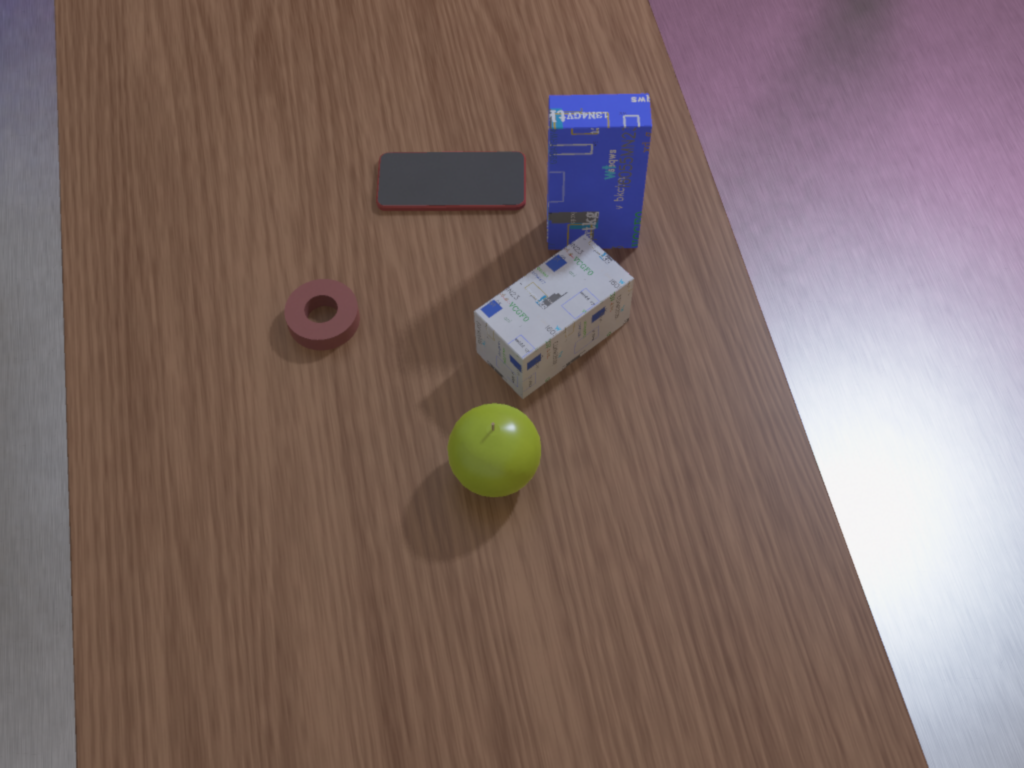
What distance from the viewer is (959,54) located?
2409 mm

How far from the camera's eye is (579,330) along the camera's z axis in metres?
1.16

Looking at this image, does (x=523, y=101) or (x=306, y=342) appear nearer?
(x=306, y=342)

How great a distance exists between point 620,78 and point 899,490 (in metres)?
0.89

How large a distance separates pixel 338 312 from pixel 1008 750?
1.15 meters

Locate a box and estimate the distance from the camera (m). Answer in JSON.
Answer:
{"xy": [553, 315], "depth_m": 1.142}

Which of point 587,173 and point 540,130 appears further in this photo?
point 540,130

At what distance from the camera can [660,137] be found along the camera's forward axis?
1339mm

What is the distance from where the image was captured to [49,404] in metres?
2.05

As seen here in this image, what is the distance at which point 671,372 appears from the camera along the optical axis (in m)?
1.19

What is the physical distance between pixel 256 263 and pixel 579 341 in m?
0.34

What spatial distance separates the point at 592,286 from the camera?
45.57 inches

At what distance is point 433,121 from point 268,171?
181mm

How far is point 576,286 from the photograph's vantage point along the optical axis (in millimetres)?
1158

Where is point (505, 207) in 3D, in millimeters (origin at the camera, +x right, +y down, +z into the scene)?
(-7, -178, 1286)

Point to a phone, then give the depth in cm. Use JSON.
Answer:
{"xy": [451, 181], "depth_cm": 130.2}

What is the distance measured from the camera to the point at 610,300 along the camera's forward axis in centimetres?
116.0

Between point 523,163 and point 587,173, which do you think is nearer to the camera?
point 587,173

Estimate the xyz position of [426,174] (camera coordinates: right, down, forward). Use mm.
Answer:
(-87, -214, 1307)
